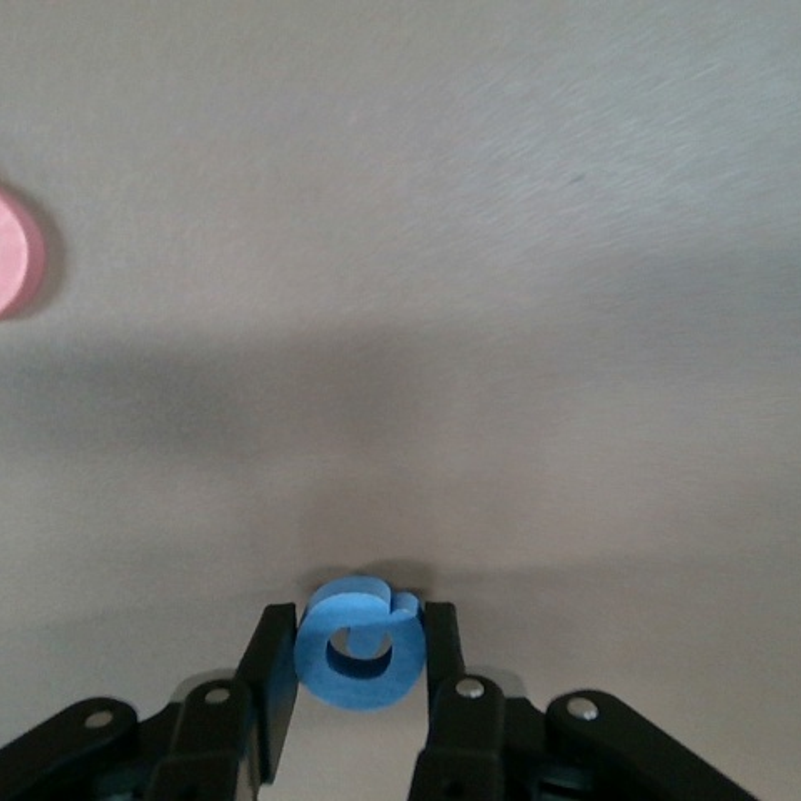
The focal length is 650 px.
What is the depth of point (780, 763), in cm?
17.6
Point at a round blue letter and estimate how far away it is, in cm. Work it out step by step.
Position in the image: (354, 643)
Endpoints: (360, 576), (360, 710)
Apparent size = 710 - 576 = 134 px
True size ~ 3.1 cm
Depth = focal length * true size / apparent size = 650 * 3.1 / 134 = 15.0 cm
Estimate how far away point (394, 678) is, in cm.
15.0
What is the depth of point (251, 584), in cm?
16.7
